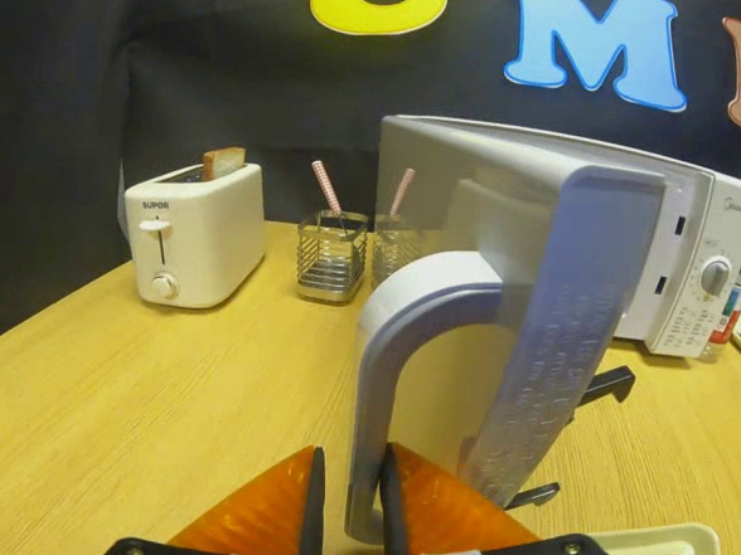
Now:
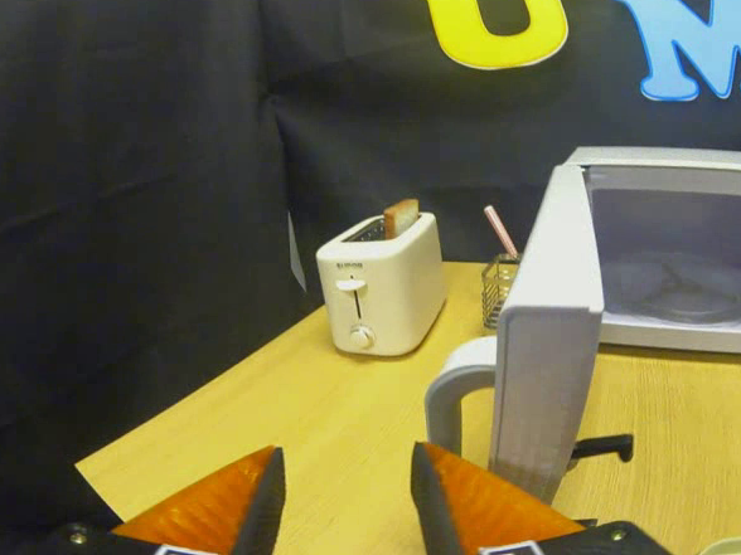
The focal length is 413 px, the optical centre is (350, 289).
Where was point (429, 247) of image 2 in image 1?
[249, 198]
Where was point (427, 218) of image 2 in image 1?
[252, 168]
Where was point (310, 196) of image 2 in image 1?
[145, 145]
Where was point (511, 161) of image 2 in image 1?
[351, 125]
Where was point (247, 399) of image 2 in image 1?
[43, 351]
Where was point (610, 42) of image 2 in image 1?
[487, 24]
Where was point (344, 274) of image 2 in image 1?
[149, 214]
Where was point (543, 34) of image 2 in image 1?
[418, 8]
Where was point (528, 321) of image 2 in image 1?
moved
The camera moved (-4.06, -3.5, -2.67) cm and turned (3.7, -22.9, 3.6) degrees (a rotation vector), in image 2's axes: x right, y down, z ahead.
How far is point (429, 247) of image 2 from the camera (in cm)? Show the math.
Same point in image 1: (249, 198)
Lens distortion: too large to triangulate
Depth ≈ 57.3 cm
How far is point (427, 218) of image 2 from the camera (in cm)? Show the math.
Same point in image 1: (252, 168)
Lens distortion: too large to triangulate
Depth ≈ 60.7 cm
